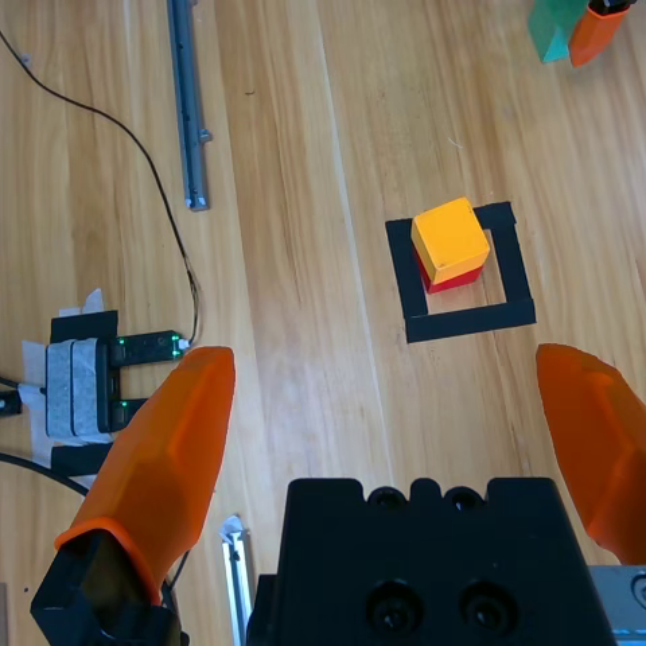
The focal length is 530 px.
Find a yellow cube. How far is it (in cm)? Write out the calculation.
Position in the image: (448, 236)
Endpoints: (436, 207), (463, 273)
Span in pixels = √((463 - 436)² + (273 - 207)²) = 71 px
Real span ≈ 4.9 cm
Depth = focal length · real span / span in pixels = 530 · 4.9 / 71 = 36.6 cm
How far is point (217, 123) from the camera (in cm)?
45.3
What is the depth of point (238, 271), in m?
0.43
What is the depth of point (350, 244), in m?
0.43
